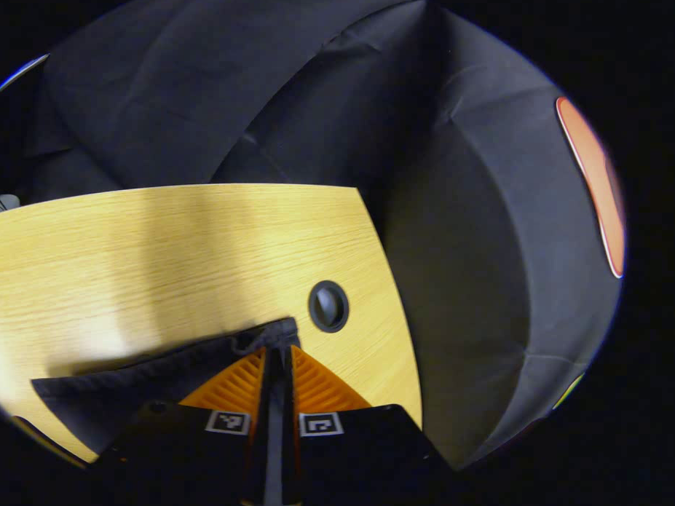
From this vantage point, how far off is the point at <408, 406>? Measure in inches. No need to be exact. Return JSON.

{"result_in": 11}

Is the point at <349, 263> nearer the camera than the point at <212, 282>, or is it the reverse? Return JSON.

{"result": "point at <212, 282>"}

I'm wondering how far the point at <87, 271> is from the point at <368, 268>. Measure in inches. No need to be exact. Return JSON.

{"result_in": 11}

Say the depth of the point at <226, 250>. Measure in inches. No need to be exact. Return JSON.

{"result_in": 6}

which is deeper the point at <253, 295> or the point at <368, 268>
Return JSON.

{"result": "point at <368, 268>"}

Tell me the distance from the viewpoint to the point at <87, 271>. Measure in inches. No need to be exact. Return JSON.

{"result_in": 3}

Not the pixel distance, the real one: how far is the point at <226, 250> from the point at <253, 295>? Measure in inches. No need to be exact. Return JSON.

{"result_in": 2}

